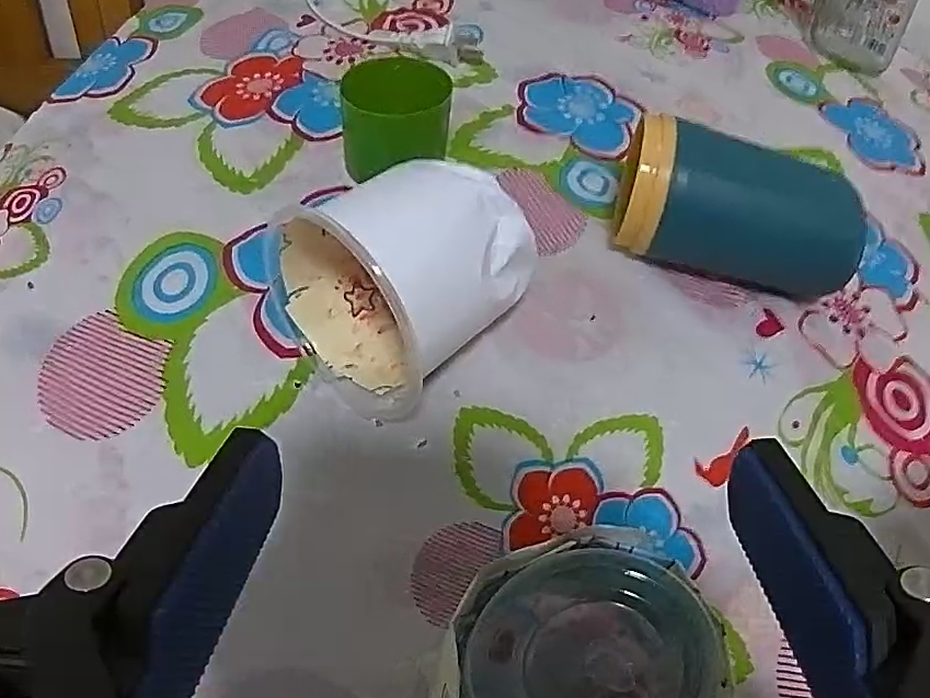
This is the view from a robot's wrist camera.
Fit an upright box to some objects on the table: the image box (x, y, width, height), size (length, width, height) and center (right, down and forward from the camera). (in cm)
1. white paper cup: [276, 159, 261, 262]; [8.0, 6.0, 7.0]; [-2.2, -1.7, 22.6] cm

